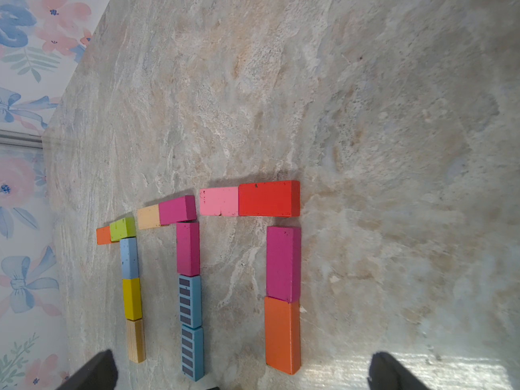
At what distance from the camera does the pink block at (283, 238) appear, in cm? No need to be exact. 24 cm, roughly.
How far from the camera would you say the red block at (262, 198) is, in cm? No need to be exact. Somewhere near 25 cm.
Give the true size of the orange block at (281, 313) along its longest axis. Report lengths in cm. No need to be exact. I'd say 6 cm.
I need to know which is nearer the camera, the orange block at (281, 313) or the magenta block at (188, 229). It looks like the orange block is nearer.
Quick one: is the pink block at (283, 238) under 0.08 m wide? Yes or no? yes
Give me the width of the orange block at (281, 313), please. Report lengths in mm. Just about 33 mm.
